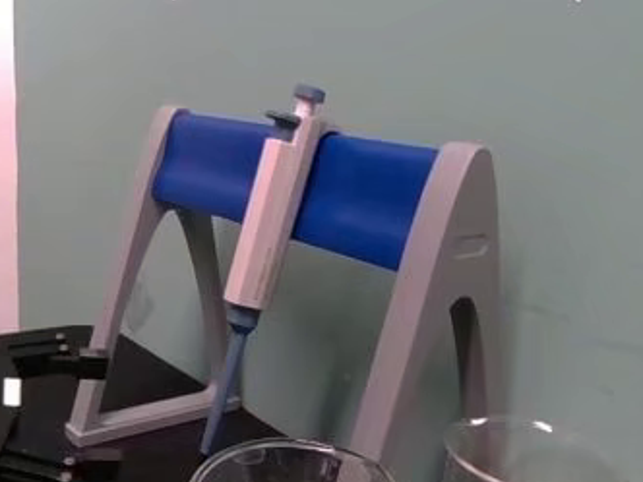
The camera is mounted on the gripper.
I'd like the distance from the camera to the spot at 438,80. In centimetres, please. Approx. 52.1 cm
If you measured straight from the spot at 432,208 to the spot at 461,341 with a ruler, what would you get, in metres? Approx. 0.092 m
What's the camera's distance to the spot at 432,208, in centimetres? Approx. 39.5 cm
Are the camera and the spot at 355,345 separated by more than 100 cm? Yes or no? No
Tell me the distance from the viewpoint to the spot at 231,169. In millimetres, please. Approx. 522 mm
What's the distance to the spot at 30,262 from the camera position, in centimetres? Approx. 106.1 cm
